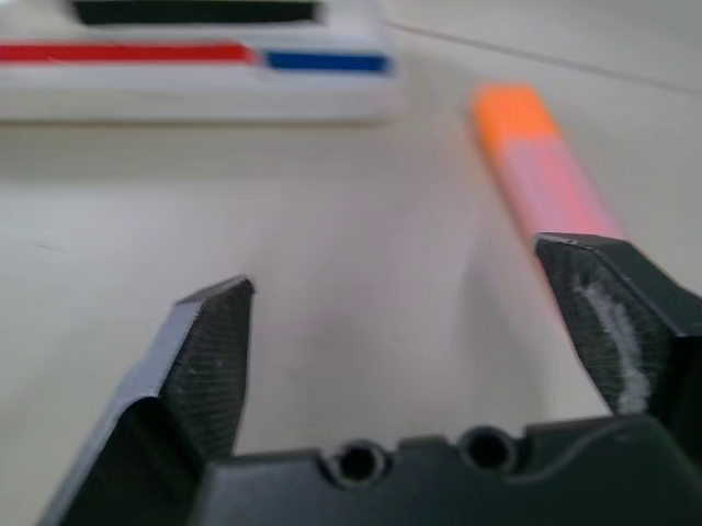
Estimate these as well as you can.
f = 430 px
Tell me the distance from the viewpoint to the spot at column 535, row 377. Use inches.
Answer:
about 4.9 inches
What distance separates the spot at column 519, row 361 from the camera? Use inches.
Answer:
about 5.0 inches
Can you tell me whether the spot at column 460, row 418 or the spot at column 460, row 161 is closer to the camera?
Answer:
the spot at column 460, row 418
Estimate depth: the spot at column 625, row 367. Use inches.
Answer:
about 2.7 inches
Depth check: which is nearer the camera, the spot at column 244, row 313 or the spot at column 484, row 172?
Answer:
the spot at column 244, row 313
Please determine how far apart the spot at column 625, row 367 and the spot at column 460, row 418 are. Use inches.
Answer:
about 2.2 inches
